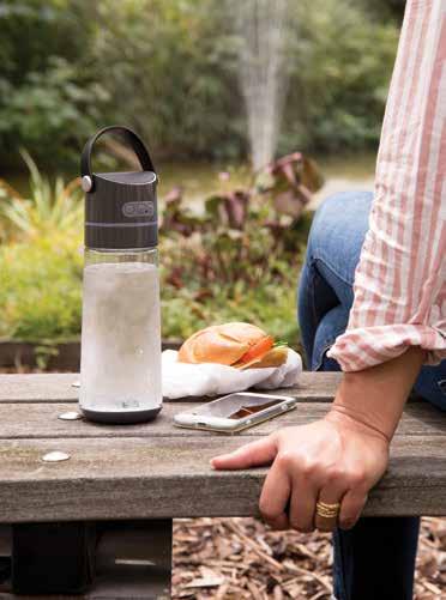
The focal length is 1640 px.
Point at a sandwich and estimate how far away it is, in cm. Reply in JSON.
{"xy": [233, 347], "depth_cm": 158.9}
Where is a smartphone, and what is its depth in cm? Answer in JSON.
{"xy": [235, 412], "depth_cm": 148.7}
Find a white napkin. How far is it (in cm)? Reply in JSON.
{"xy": [223, 376], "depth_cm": 156.0}
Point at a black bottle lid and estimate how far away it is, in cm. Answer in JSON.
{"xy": [120, 200], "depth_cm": 140.0}
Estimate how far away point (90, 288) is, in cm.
144.5
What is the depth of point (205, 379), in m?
1.55
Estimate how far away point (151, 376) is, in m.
1.46
